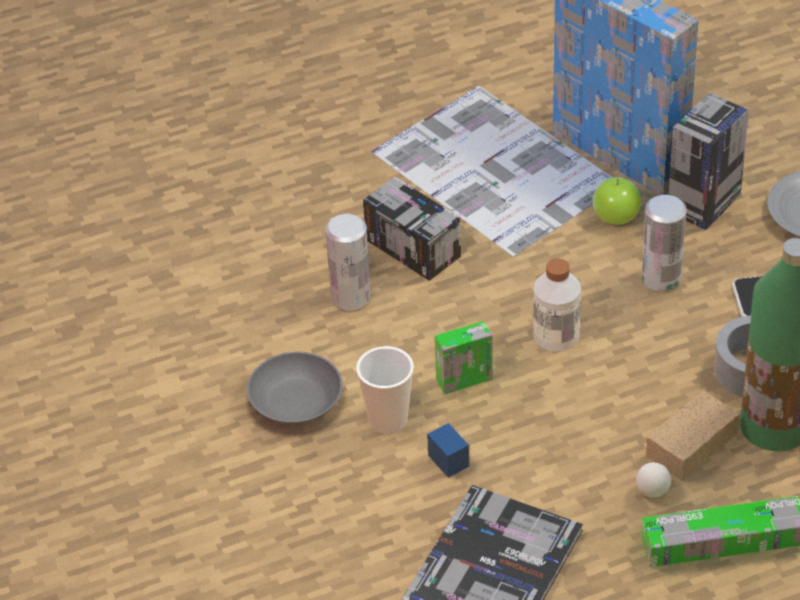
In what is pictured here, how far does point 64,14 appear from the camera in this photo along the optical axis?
3.575 m

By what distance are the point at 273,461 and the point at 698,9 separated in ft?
3.531

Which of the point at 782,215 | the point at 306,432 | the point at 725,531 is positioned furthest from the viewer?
the point at 782,215

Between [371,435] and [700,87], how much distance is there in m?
0.816

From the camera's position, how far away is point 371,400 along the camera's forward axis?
2.901m

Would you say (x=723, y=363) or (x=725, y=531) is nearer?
(x=725, y=531)

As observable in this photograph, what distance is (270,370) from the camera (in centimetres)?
300.7

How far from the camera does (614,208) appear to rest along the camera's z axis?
316.2 cm

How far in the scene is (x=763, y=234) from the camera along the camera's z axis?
125.17 inches

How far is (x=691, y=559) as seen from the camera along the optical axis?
2783 mm

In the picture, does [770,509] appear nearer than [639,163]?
Yes

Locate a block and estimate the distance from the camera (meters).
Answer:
(448, 450), 2.868 meters

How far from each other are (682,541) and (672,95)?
66.2 cm

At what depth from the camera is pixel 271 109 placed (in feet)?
11.155

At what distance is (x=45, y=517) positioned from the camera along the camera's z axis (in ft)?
9.414

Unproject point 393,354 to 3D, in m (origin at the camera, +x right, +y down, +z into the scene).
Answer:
(-0.008, 0.068, 2.922)

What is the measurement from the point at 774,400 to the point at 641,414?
0.626 feet

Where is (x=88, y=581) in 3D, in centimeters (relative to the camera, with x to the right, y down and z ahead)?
(-37.4, 33.8, 279.7)
